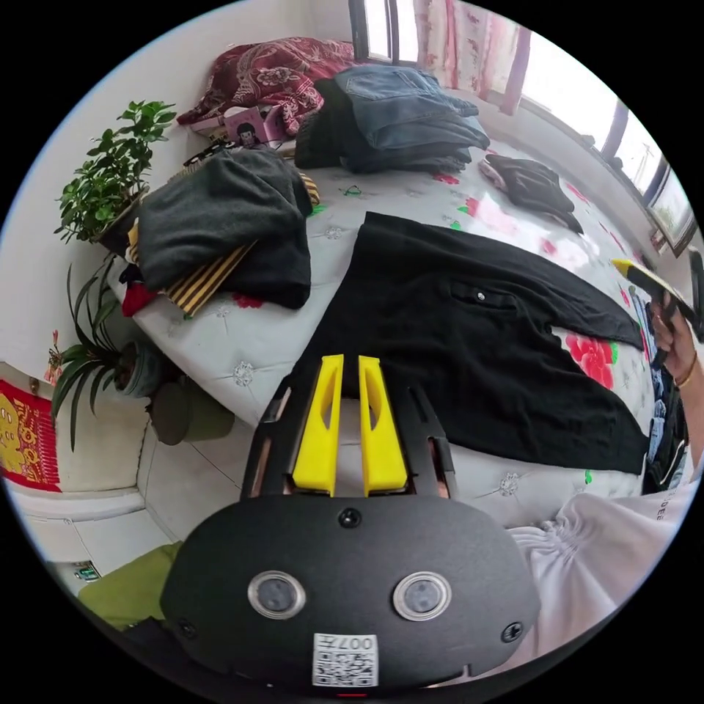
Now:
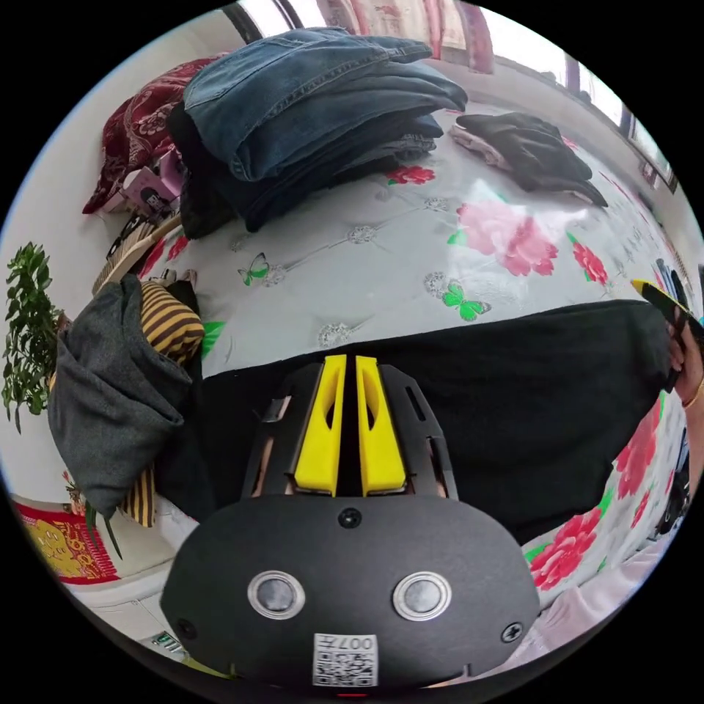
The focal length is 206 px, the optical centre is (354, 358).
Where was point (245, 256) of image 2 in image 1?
[342, 184]
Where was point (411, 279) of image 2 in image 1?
[435, 215]
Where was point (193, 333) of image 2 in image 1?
[315, 197]
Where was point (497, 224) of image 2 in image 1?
[487, 211]
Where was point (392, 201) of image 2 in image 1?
[432, 187]
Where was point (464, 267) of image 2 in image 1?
[463, 219]
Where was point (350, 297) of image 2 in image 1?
[405, 213]
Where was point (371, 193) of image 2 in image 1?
[421, 179]
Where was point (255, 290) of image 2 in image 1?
[350, 198]
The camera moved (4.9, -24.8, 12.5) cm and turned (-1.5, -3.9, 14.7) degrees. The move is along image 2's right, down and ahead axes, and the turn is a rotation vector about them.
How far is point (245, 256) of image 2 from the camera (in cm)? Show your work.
Same point in image 1: (342, 184)
Lens distortion: too large to triangulate
Estimated depth ~ 24.3 cm
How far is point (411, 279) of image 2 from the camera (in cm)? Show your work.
Same point in image 1: (435, 215)
Lens distortion: too large to triangulate
Estimated depth ~ 19.3 cm
